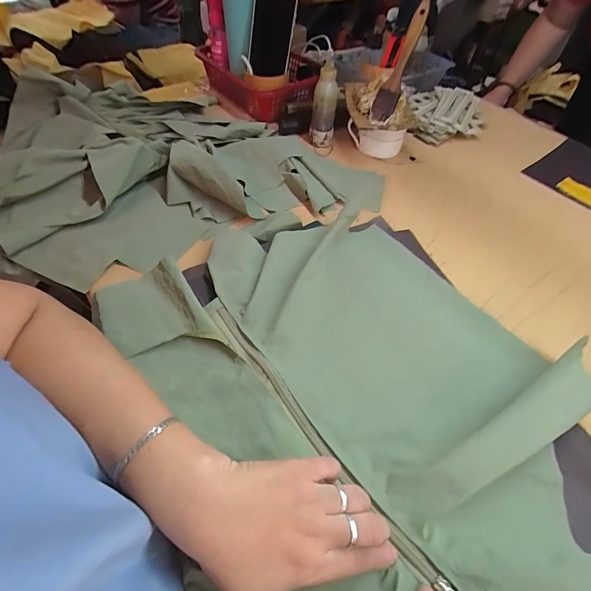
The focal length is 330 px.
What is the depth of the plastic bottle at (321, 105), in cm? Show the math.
Edges: (330, 56), (319, 151)
True size ≈ 17.2 cm
Size in pixels = √((330 − 319)² + (151 − 56)²) = 96 px
Distance from the camera = focal length × true size ÷ size in pixels = 330 × 17.2 ÷ 96 = 59.1 cm
